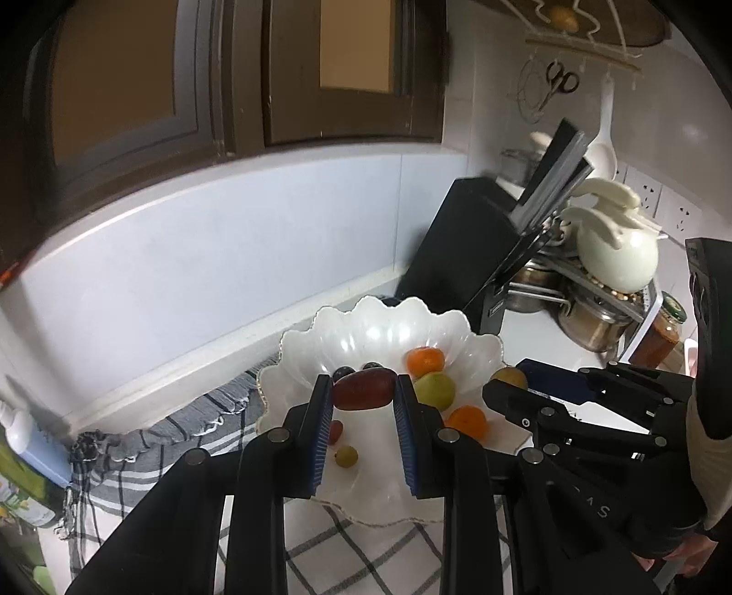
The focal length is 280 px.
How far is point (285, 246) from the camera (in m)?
0.324
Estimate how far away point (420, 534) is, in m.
0.203
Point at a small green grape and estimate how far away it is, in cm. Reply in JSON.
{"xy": [347, 457], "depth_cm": 25.1}
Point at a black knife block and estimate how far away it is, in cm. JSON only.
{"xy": [462, 247], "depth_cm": 32.5}
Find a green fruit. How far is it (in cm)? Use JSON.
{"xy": [437, 389], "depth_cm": 29.0}
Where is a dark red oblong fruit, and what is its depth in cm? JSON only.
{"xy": [364, 389], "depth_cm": 11.9}
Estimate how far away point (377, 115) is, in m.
0.367
